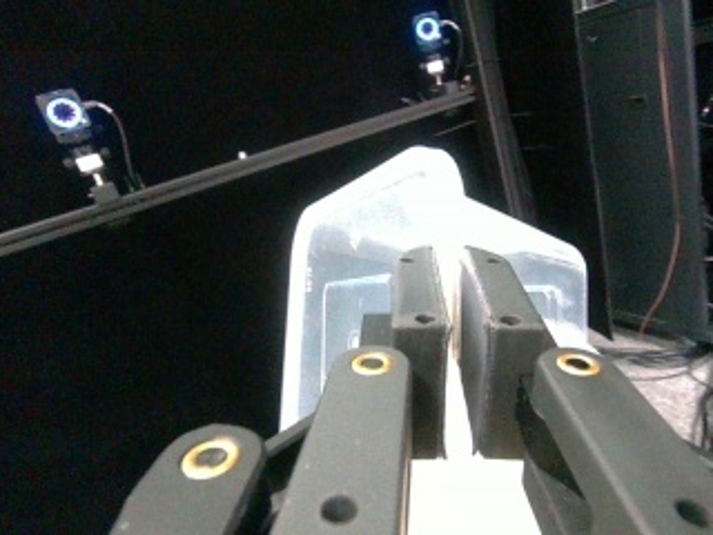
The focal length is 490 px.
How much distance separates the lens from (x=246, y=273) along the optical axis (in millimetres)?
1246

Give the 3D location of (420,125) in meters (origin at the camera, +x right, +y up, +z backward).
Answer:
(0.188, 0.415, -1.408)

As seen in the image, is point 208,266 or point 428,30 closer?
point 208,266

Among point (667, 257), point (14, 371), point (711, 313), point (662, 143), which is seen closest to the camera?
point (14, 371)

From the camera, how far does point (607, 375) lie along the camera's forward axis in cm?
6.7

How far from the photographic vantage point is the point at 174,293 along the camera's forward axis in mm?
1176

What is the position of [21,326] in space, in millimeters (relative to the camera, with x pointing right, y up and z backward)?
(-690, -122, -1059)

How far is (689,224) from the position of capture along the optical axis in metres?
1.324

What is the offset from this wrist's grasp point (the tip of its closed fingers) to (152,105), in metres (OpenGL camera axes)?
(-0.468, 0.366, -1.003)

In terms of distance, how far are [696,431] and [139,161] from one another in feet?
5.258

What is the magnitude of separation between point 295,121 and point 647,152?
983 millimetres

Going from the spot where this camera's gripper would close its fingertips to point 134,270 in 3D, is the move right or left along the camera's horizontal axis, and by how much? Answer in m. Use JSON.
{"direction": "left", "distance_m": 0.514}

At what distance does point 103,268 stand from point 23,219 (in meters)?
0.173

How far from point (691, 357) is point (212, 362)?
152.5 cm

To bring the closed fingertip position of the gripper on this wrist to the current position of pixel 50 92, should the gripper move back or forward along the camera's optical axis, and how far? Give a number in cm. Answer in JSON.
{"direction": "forward", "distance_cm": 89.4}

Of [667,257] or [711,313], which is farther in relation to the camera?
[711,313]

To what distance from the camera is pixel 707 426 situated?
4.182ft

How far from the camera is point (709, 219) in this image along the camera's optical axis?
155.6 cm

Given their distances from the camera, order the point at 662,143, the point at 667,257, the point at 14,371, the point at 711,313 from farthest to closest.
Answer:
the point at 711,313, the point at 667,257, the point at 662,143, the point at 14,371

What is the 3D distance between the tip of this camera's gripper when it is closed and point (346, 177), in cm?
124.5

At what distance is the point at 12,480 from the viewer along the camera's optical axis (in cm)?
108.8

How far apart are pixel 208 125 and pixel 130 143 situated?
0.566 ft

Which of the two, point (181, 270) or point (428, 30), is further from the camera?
point (428, 30)

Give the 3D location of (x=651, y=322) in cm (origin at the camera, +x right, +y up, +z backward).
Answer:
(99.4, -18.4, -154.5)

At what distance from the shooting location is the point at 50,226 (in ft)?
3.420

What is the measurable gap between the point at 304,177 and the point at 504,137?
63.3 cm

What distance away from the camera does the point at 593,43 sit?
4.278 ft
